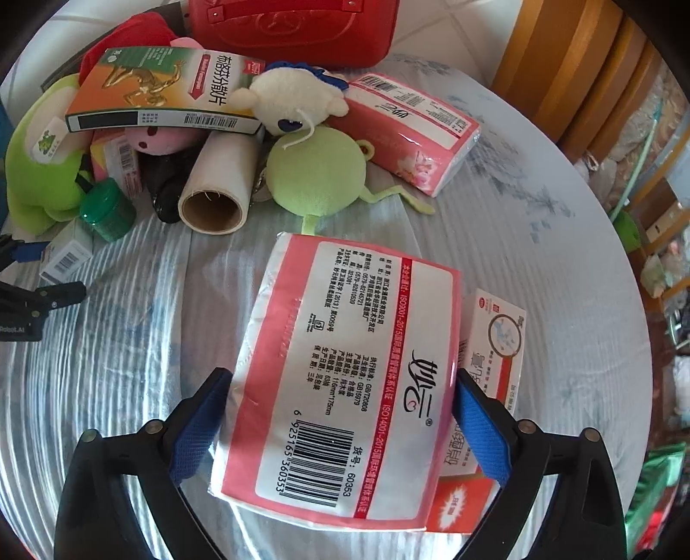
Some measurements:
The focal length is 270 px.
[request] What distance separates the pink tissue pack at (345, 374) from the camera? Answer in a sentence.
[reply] It's about 9.1 centimeters away.
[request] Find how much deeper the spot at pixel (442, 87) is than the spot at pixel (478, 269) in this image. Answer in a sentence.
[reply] The spot at pixel (442, 87) is farther by 12.9 centimeters.
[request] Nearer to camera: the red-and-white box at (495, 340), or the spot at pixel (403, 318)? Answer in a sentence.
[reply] The spot at pixel (403, 318) is nearer.
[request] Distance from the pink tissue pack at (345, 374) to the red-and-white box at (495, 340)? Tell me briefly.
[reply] About 8.9 centimeters.
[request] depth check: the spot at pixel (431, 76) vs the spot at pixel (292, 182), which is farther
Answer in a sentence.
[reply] The spot at pixel (431, 76) is further away.
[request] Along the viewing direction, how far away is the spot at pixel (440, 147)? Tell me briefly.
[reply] Somewhere near 15.3 centimeters.
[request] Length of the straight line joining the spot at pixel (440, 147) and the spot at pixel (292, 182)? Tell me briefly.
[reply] Roughly 10.3 centimeters in a straight line.
